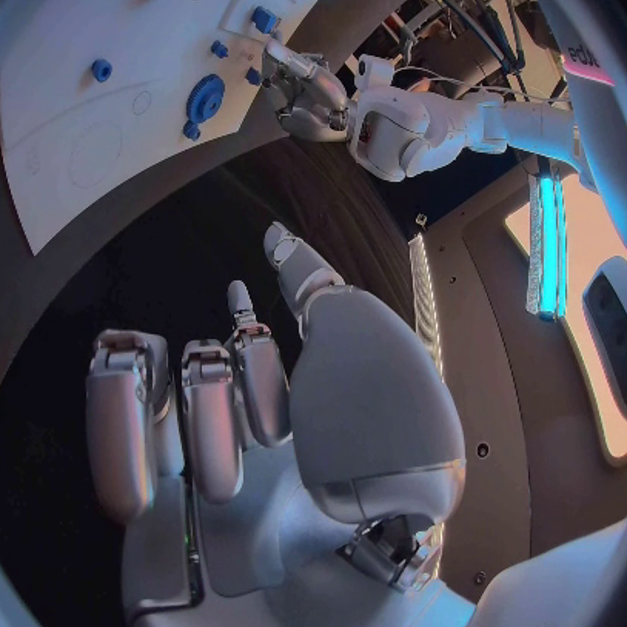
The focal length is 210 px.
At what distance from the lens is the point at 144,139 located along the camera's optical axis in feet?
0.519

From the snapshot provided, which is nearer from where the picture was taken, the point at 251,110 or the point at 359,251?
the point at 251,110

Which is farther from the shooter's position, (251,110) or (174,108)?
(251,110)

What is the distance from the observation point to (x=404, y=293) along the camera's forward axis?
203.4 centimetres

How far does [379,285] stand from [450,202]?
2.042 metres

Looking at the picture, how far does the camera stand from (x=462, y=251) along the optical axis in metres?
1.999

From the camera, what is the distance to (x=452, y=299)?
1.798 m

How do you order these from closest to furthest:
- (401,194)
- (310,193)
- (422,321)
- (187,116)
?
1. (187,116)
2. (310,193)
3. (422,321)
4. (401,194)

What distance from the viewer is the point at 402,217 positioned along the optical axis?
2.625 metres

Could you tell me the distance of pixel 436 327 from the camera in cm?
178.3

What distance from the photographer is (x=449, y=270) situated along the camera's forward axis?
2029 millimetres

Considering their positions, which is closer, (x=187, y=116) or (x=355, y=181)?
(x=187, y=116)

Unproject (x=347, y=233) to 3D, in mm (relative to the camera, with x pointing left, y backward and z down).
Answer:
(-239, -1400, -446)

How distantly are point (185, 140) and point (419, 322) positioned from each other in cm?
217.4

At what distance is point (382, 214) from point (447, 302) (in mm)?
1121

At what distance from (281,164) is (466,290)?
1.868 m

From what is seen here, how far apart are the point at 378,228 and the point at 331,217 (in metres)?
0.905

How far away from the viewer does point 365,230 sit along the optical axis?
1.715 meters

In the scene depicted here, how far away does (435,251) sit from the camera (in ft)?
7.708

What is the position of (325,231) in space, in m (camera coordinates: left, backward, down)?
(-0.075, -1.178, -0.382)

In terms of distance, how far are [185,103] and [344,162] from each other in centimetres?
218.0

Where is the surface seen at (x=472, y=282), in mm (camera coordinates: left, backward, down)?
(-1573, -1716, -249)

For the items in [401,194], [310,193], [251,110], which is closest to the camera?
[251,110]
